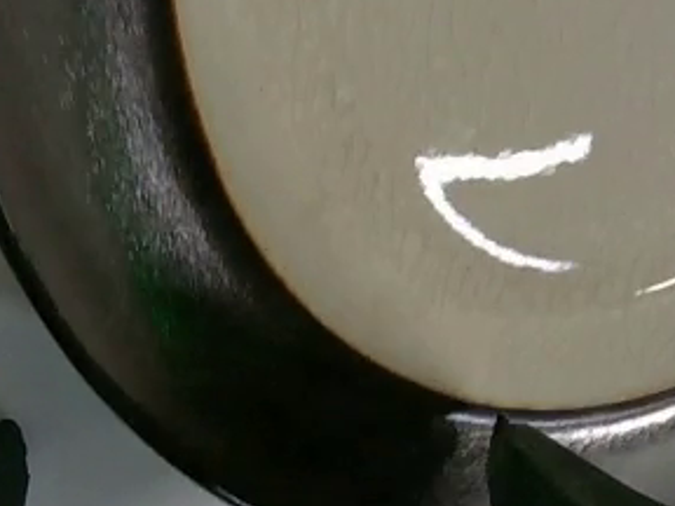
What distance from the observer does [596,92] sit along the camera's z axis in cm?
15.2

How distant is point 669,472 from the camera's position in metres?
0.177

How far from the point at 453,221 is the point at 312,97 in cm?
3.4

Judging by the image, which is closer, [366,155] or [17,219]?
[17,219]

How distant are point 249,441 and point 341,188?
1.58 inches

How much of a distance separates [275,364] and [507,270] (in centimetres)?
4.6

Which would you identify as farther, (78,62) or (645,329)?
(645,329)

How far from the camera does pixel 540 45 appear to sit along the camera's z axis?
143 mm

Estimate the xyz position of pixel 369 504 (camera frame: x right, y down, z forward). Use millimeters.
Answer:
(5, 41, 149)

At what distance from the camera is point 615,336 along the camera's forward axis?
173 mm

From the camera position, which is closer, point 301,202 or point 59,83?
point 59,83

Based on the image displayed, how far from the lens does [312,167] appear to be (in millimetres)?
136

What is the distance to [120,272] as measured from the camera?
11.8cm

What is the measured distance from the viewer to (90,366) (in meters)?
0.117

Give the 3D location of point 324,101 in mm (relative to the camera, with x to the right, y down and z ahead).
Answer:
(-2, -21, 132)

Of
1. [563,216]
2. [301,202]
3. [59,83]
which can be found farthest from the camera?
[563,216]

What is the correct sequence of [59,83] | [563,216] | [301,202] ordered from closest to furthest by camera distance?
[59,83], [301,202], [563,216]

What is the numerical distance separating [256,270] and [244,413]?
0.070 ft

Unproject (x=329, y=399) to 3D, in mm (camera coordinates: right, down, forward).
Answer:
(-1, 24, 146)

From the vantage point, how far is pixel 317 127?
13.3 cm

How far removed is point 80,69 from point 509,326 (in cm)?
9.1

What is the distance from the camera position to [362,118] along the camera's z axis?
0.445 ft

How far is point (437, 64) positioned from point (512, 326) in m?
0.052
